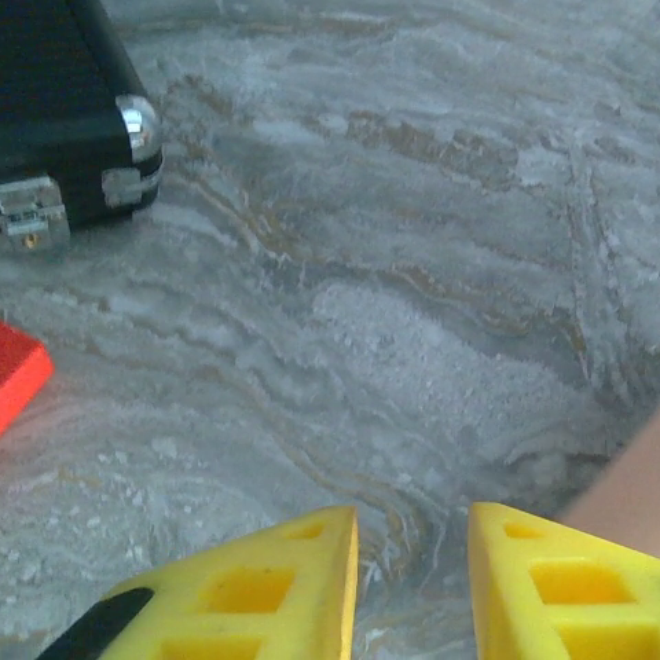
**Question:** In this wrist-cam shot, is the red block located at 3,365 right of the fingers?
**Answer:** No

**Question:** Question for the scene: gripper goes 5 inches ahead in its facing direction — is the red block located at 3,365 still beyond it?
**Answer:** No

